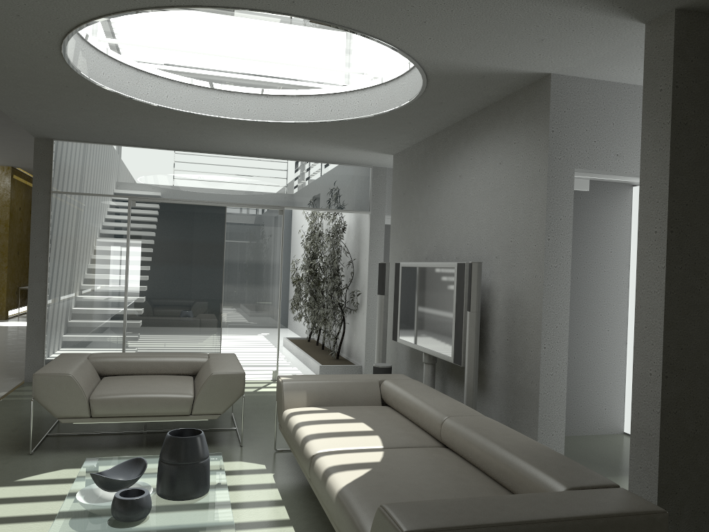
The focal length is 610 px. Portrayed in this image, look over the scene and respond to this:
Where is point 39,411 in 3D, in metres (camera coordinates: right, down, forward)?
(-2.83, 1.31, 5.53)

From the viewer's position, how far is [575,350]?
422cm

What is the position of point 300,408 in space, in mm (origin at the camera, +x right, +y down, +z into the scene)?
(-369, 979, 4224)

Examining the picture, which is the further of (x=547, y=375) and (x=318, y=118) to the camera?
(x=318, y=118)

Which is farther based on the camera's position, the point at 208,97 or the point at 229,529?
the point at 208,97

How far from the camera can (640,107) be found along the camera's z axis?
415cm

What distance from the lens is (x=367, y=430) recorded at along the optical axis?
3.66m

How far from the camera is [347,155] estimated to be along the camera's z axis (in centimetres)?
713

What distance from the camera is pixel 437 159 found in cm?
575

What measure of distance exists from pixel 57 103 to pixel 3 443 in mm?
2790

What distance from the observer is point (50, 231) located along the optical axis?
682cm

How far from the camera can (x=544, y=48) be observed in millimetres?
3536

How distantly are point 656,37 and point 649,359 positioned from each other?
160cm

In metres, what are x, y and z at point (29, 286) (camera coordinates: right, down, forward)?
(-3.59, 0.23, 6.78)

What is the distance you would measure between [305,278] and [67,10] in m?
5.94

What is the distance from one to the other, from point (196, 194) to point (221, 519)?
16.4 feet

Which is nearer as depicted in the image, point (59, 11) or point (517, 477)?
point (517, 477)

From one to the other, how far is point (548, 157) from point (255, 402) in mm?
3813

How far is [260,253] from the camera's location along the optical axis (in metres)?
7.40

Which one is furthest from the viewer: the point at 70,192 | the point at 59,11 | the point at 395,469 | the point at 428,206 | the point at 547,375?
the point at 70,192

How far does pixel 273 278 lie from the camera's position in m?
7.44

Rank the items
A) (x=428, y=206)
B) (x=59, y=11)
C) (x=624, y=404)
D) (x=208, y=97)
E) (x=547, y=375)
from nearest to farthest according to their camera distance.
(x=59, y=11) → (x=547, y=375) → (x=624, y=404) → (x=208, y=97) → (x=428, y=206)

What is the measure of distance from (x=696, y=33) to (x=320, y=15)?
1.87 meters
